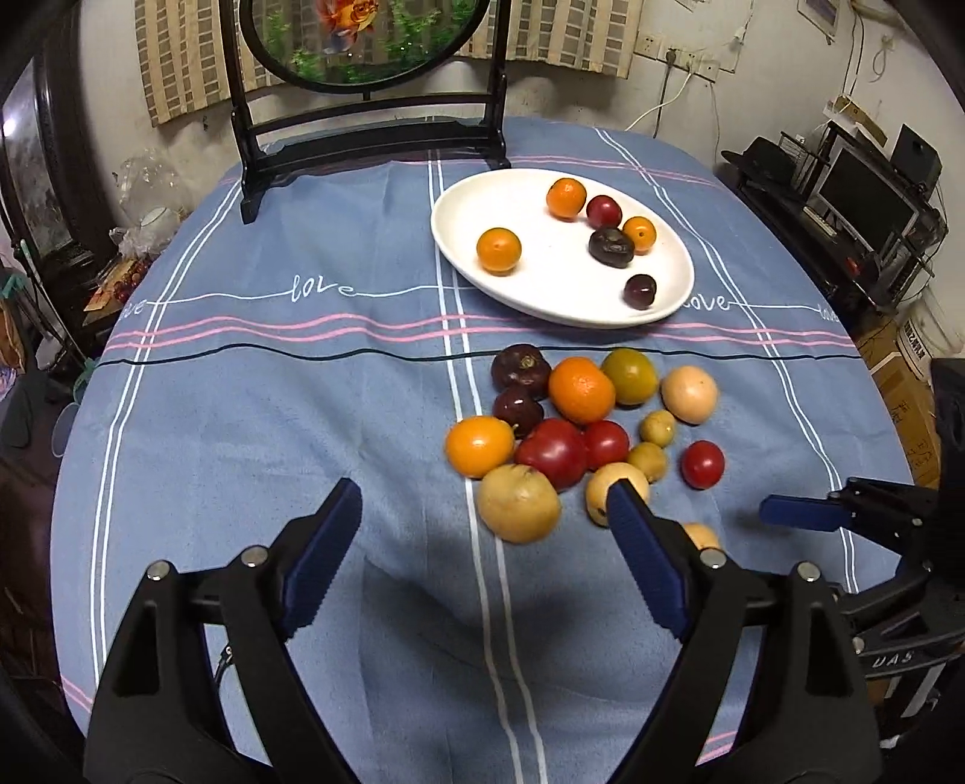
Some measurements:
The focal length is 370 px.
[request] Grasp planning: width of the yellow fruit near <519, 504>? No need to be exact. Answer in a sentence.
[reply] That'd be about 0.04 m.
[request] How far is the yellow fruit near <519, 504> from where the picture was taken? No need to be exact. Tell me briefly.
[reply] Maybe 0.17 m.
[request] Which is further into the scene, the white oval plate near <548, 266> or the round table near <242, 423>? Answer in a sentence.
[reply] The more distant is the white oval plate.
